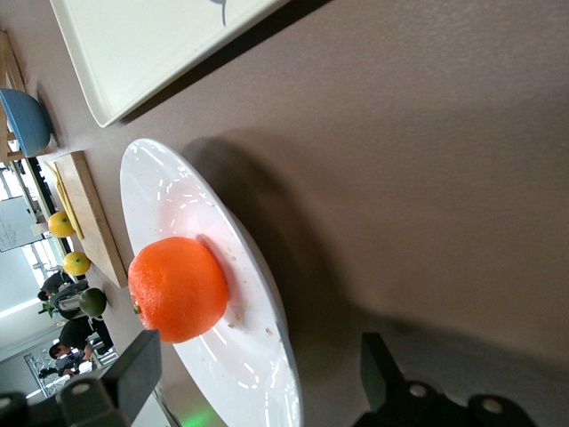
Input: How much distance separates the camera from the orange seen at [176, 286]? I need it in millimeters. Return JSON.
Output: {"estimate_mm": 211}
Input: Is a plate in the frame? Return JSON.
Output: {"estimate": true}
